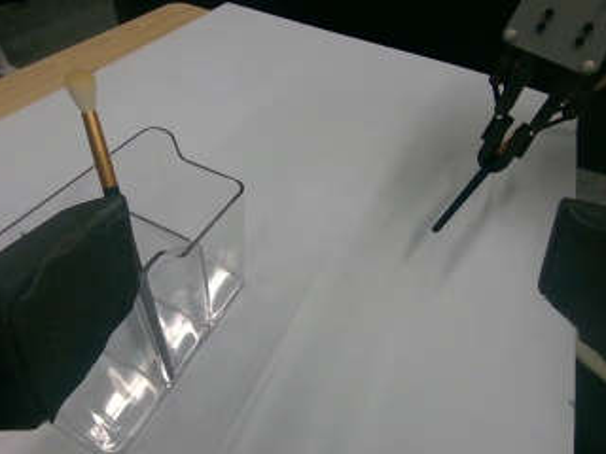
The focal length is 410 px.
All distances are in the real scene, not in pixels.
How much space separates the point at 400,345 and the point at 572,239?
0.633ft

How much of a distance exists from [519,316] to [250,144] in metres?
0.263

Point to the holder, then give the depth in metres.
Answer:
(194, 246), 0.186 metres

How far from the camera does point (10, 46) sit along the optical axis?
1828 mm

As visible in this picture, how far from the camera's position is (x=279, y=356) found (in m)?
0.244

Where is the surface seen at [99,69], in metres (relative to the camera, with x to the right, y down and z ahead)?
(-0.242, -0.189, 0.488)

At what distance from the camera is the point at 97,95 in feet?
1.371

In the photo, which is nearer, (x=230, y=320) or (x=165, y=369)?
(x=165, y=369)

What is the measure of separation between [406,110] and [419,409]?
323 mm

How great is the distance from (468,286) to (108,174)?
0.788ft

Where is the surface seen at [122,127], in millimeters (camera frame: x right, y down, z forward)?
(-170, -93, 385)

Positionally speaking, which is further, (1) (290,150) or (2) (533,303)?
(1) (290,150)

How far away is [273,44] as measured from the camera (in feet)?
1.757

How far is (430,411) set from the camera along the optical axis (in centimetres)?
22.8

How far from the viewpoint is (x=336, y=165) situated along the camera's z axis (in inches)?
14.65

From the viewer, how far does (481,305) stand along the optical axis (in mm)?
280

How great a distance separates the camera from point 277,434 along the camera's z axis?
0.214 m

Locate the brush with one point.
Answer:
(103, 165)

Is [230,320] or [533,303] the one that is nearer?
[230,320]
